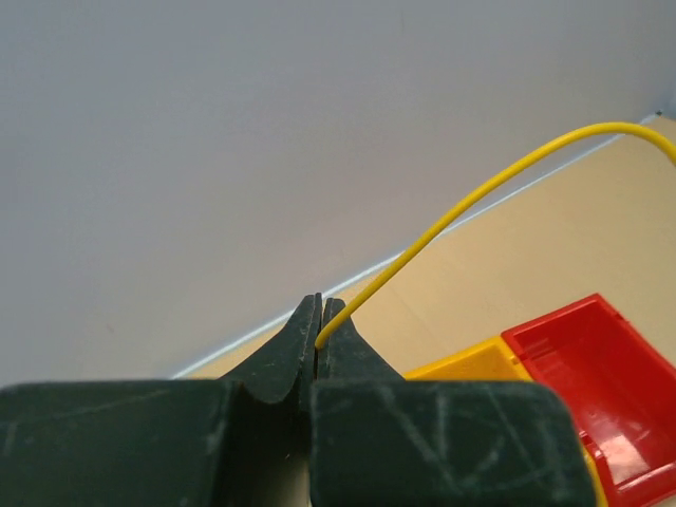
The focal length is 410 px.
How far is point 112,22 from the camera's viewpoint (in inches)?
12.15

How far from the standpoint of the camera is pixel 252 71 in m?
0.380

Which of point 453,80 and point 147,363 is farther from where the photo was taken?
point 147,363

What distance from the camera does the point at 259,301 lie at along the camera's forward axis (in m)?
0.571

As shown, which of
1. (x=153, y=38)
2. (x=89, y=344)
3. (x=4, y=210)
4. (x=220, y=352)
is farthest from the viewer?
(x=220, y=352)

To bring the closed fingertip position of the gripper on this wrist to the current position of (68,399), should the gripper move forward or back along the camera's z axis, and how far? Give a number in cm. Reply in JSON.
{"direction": "back", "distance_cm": 11.6}

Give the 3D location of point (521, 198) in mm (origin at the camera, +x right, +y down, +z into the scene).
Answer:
(295, -100, 673)

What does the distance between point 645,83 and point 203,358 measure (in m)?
0.826

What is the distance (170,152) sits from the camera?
390 mm

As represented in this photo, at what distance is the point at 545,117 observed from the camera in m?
0.611

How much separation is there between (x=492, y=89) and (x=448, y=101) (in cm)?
7.1

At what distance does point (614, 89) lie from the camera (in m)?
0.647

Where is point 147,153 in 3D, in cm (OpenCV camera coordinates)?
(-18.0, -9.8, 38.1)

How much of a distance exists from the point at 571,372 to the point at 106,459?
0.536 meters

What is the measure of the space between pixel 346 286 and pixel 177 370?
10.56 inches

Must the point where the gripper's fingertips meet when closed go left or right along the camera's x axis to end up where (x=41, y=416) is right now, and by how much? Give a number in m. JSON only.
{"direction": "left", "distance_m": 0.018}

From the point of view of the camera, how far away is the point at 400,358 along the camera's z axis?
1.735ft

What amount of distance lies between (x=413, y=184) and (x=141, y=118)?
0.347 meters

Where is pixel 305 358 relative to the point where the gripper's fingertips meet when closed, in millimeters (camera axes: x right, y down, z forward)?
(-2, 5, -61)

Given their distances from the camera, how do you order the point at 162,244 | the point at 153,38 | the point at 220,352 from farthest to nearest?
the point at 220,352 > the point at 162,244 > the point at 153,38

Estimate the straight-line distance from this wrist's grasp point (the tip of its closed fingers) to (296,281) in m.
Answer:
0.435

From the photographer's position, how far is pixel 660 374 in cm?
39.3

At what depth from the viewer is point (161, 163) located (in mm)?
392

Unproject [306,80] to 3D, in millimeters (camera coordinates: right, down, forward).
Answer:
(-34, -178, 410)

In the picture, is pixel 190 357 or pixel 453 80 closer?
pixel 453 80

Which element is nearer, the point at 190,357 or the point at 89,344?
the point at 89,344

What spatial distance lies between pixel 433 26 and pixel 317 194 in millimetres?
222
